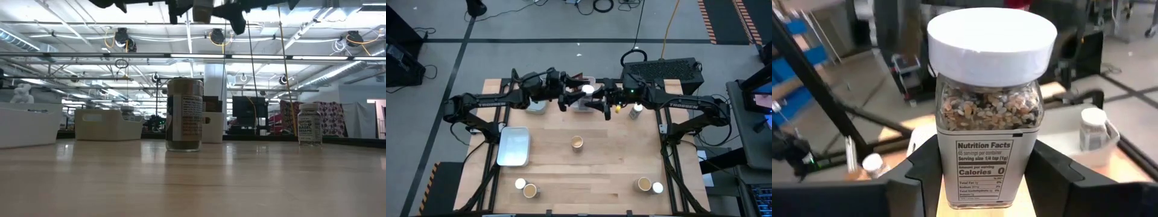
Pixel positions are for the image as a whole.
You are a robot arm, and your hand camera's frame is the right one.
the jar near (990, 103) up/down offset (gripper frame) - 4 centimetres up
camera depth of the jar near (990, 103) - 6 centimetres
